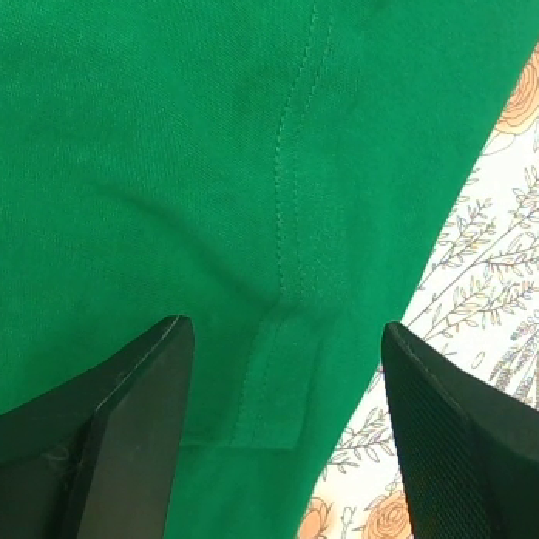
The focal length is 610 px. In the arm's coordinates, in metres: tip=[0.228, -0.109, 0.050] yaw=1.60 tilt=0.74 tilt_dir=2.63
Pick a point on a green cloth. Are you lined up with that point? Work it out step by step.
Green cloth: pixel (105, 108)
Where the gripper would land if it went straight down: (240, 298)
Offset right in the picture: about -0.035 m
Offset up in the picture: about 0.054 m
Picture right, in the arm's axes = (cos(yaw), sin(yaw)) = (cos(1.60), sin(1.60)) = (-0.029, 1.000)
Picture up, in the arm's axes = (-sin(yaw), cos(yaw)) = (-1.000, -0.029)
Move = offset right * picture right + offset up * picture up = -0.035 * (-0.029, 1.000) + 0.054 * (-1.000, -0.029) = (-0.053, -0.037) m
Target = tip + move = (0.228, -0.109) + (-0.053, -0.037) = (0.175, -0.146) m
Length of the move = sqrt((-0.053)^2 + (-0.037)^2) = 0.065 m
Lined up (within 0.02 m)? 0.065 >= 0.02, so no
